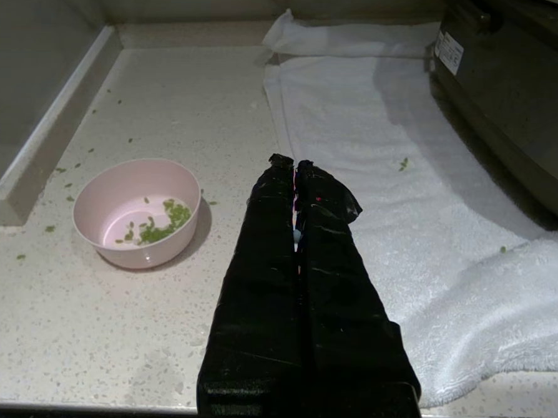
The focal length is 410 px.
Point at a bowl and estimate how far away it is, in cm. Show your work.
Pixel: (138, 195)
Endpoints: (99, 253), (183, 166)
Size in the image = √((183 - 99)² + (253 - 166)²) = 121 px
Real size ≈ 11.9 cm
Distance = focal length × real size / size in the image = 410 × 11.9 / 121 = 40.3 cm
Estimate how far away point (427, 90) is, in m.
0.550
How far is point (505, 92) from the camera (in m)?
0.375
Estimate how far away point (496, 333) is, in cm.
31.6
